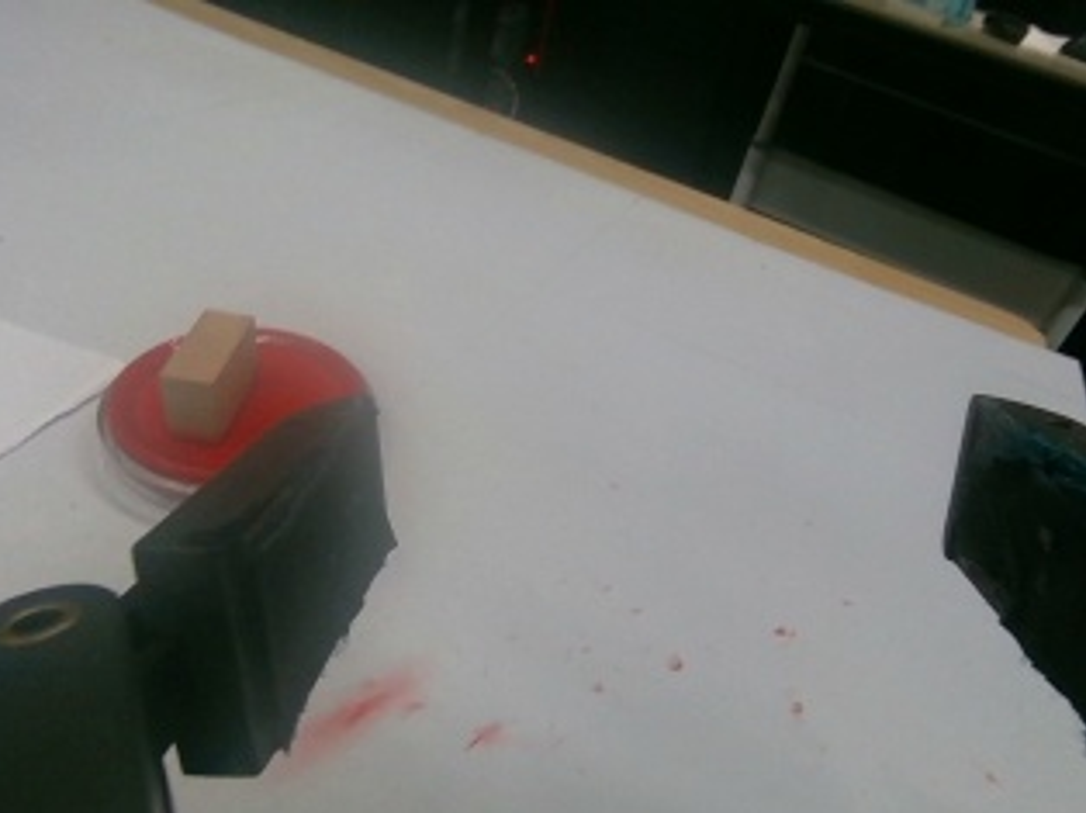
Question: Does the round red ink dish at [306, 375] need moving right or left to be centred horizontally in the frame?
Answer: right

Question: Which horizontal direction must the small tan wooden block at [209, 371] itself travel to be centred in the picture?
Answer: right

Question: In the robot's view, is the small tan wooden block at [209, 371] narrower than 10 mm?
Answer: No.

